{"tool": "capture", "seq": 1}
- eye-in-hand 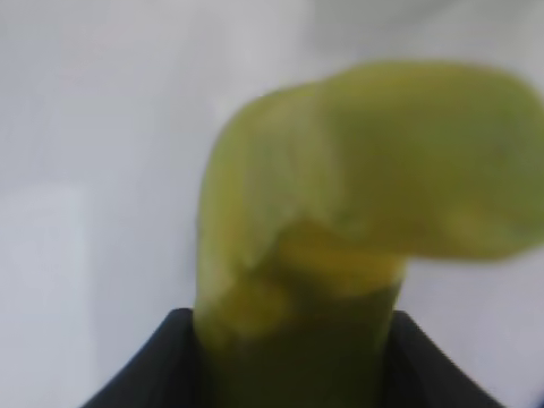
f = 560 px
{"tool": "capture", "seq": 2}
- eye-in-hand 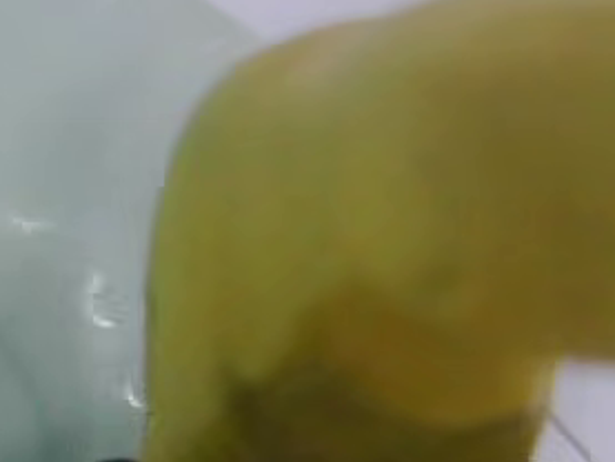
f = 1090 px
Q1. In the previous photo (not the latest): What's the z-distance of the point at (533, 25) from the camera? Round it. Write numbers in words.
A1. twenty-four centimetres

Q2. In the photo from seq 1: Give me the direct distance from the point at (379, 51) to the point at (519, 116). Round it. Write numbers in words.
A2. seven centimetres

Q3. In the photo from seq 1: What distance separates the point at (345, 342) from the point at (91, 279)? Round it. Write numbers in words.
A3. twelve centimetres

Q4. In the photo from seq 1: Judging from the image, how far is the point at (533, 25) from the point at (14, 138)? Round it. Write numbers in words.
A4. twenty-one centimetres

